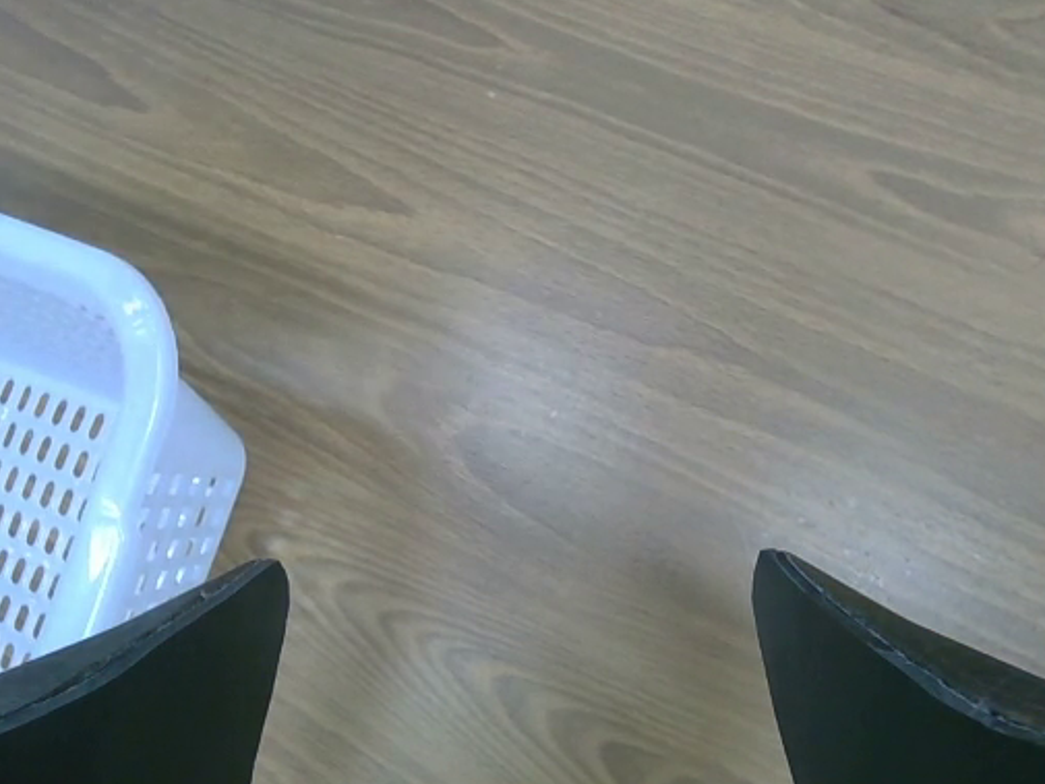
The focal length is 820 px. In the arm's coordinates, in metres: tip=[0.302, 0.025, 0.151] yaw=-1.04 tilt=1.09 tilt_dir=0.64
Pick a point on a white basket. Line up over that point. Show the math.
White basket: pixel (61, 478)
Where the gripper would land: (613, 601)
Error right in the image ≈ -0.220 m
Error up in the image ≈ 0.052 m
Image right, in the arm's axes = (cos(yaw), sin(yaw)) = (cos(-1.04), sin(-1.04)) = (0.506, -0.862)
Image up, in the arm's axes = (-sin(yaw), cos(yaw)) = (0.862, 0.506)
Move = error right × image right + error up × image up = -0.220 × (0.506, -0.862) + 0.052 × (0.862, 0.506) = (-0.066, 0.216) m
New position = tip + move = (0.302, 0.025) + (-0.066, 0.216) = (0.236, 0.241) m
Distance to move = √((-0.066)² + 0.216²) = 0.226 m
Lined up already (within 0.02 m)? 0.226 ≥ 0.02, so no
